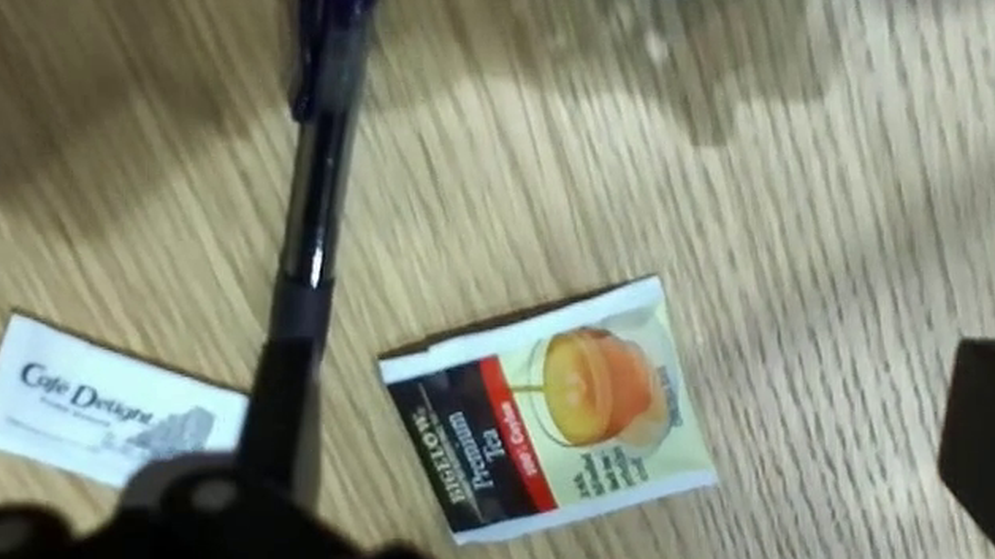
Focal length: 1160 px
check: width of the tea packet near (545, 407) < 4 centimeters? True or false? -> False
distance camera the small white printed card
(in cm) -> Approximately 26.5 centimeters
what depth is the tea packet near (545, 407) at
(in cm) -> Approximately 26.1 centimeters
